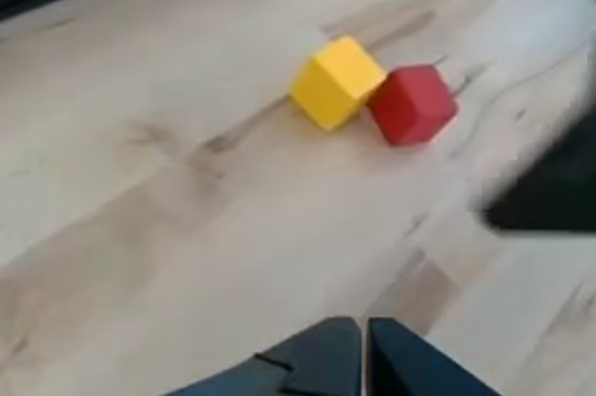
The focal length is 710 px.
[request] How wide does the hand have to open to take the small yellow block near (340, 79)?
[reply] 4.2 centimetres.
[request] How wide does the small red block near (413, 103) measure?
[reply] 4.0 centimetres.
